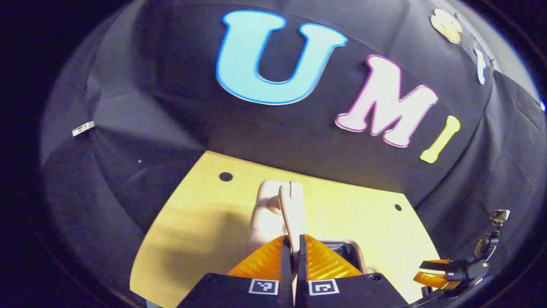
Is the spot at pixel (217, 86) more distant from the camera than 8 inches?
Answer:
yes
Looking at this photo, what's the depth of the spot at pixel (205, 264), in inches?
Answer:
13.3 inches
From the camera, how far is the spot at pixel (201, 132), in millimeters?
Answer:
606 millimeters
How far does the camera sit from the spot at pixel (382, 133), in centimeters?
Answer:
51.7 centimeters
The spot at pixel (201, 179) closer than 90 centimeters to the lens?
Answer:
yes
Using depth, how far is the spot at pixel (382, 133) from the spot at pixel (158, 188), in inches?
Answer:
37.1 inches
